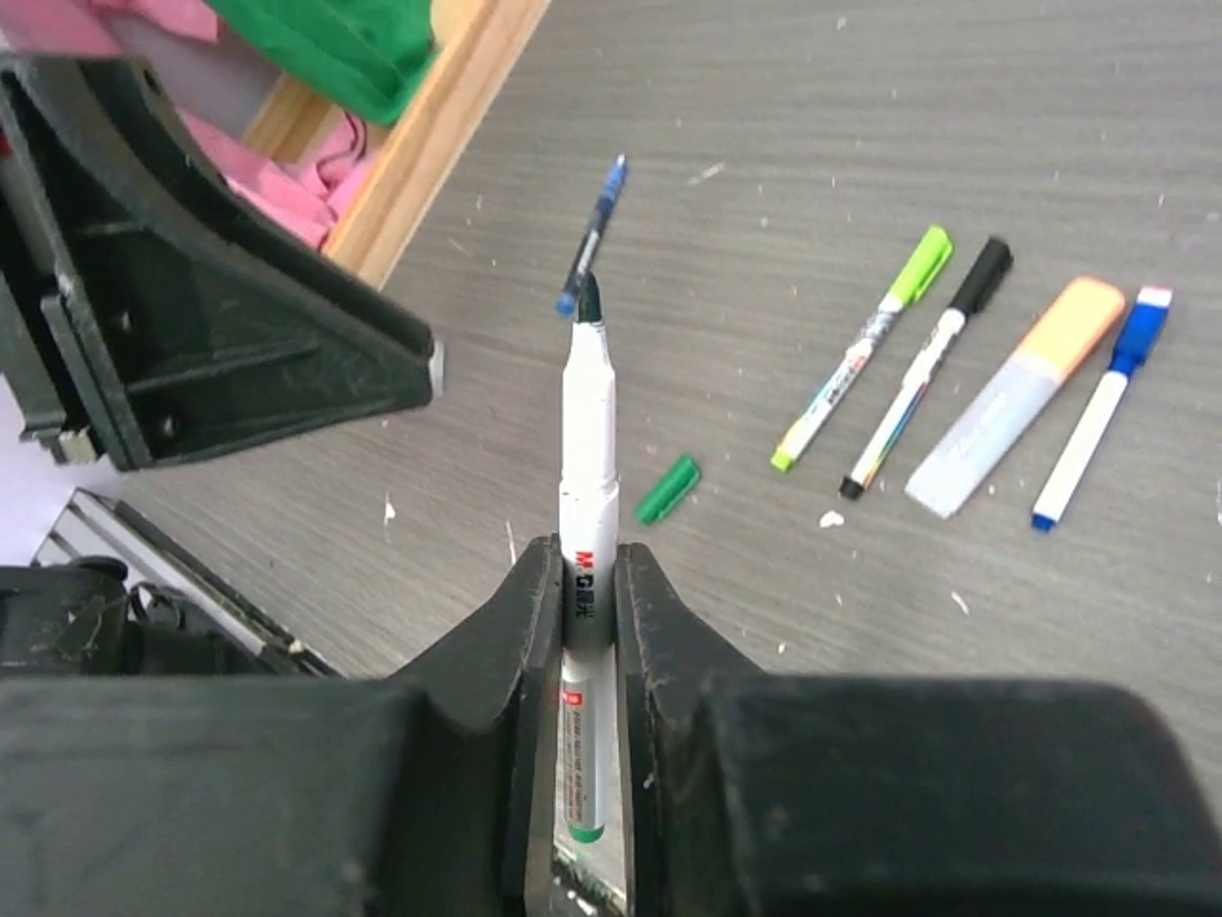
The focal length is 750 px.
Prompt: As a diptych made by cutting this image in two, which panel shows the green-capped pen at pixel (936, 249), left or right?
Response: right

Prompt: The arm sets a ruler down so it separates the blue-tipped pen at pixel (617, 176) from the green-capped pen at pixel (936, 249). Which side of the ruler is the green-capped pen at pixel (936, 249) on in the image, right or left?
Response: right

